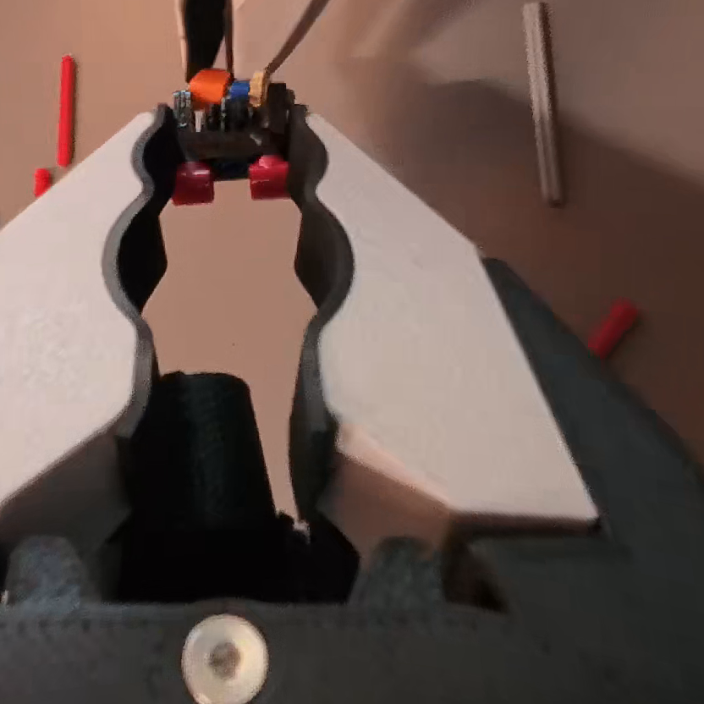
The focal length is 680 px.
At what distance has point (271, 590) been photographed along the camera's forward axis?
9.0cm

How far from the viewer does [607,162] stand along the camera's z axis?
17.0cm

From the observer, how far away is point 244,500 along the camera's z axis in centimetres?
9.0

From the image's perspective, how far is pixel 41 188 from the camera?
0.224 m

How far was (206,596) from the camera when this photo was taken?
8.7cm

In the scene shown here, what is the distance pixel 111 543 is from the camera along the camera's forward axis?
9.1 cm

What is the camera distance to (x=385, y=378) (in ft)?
0.264

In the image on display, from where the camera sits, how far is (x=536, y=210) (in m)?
0.173
